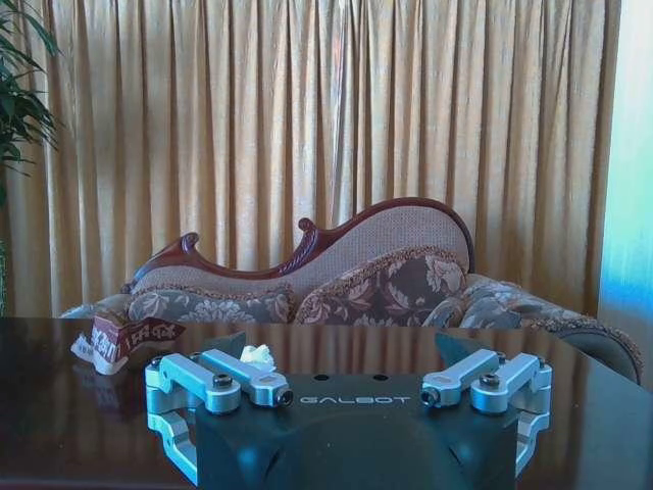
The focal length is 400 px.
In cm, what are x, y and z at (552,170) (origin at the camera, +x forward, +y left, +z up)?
(244.0, -141.6, 47.2)

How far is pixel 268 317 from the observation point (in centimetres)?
167.8

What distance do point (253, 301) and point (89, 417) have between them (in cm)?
130.0

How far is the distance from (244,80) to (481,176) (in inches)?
61.02

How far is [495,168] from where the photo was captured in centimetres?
243.5

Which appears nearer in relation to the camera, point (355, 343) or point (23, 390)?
point (23, 390)

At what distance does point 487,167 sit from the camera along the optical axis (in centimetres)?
243.8

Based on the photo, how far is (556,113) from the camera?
95.16 inches

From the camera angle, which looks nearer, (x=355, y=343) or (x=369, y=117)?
(x=355, y=343)

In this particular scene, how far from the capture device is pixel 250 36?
2354 millimetres

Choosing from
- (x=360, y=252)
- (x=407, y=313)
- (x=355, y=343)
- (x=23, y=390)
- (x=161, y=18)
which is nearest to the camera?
(x=23, y=390)

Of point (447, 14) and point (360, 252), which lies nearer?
point (360, 252)

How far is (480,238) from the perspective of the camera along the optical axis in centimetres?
247.3

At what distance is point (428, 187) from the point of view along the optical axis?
97.25 inches

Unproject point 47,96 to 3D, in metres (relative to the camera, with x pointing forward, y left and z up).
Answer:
(2.384, 1.661, 0.913)

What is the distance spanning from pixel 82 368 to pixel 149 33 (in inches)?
95.37

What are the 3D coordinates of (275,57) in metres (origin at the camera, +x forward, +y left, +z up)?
(2.372, 0.278, 1.135)

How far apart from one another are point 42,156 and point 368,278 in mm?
2163

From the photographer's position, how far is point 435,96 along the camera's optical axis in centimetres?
241.6

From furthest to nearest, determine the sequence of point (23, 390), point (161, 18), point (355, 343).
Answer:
point (161, 18) → point (355, 343) → point (23, 390)

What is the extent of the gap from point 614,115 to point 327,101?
1.508m

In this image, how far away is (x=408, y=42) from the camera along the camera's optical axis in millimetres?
2386

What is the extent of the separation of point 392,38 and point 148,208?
5.973 ft
